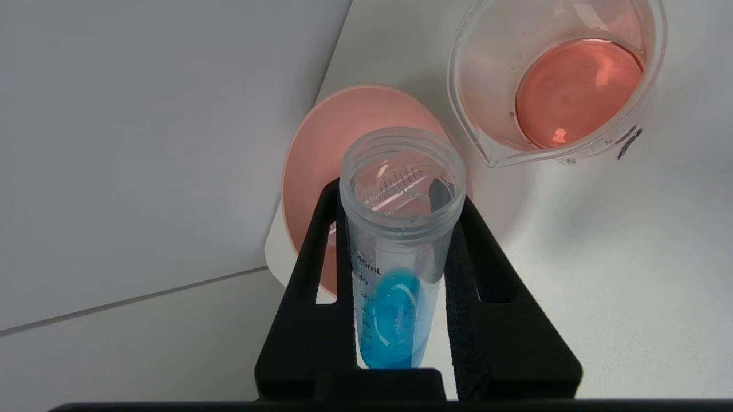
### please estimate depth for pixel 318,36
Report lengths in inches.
Approximately 13 inches.

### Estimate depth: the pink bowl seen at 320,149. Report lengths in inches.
Roughly 12 inches.

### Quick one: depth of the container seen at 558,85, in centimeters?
Estimated at 24 centimeters.

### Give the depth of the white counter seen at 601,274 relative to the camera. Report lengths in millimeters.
The white counter seen at 601,274 sits about 234 millimeters away.

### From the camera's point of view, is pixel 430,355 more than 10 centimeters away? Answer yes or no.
yes

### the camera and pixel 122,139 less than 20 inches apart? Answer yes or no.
yes

